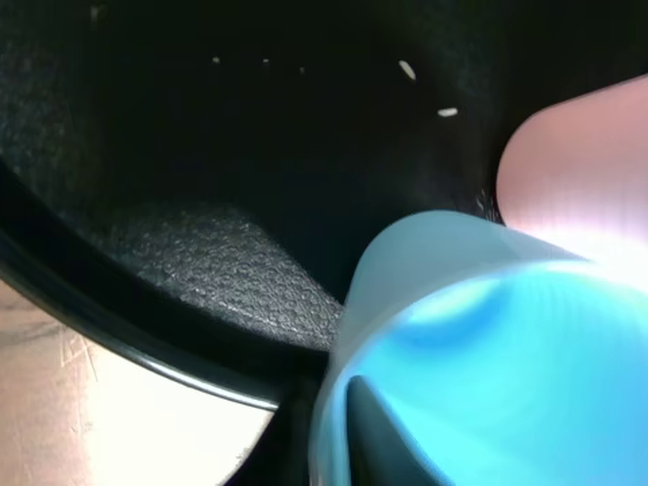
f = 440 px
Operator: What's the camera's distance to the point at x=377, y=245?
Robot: Approx. 14.7 cm.
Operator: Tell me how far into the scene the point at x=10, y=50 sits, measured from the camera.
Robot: Approx. 11.2 cm.
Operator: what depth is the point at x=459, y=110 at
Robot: Approx. 15.5 cm.
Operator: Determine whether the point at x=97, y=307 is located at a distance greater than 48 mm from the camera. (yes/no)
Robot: Yes.
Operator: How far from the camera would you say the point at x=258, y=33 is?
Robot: Approx. 13.0 cm.
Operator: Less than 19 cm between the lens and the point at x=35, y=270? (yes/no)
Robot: Yes.
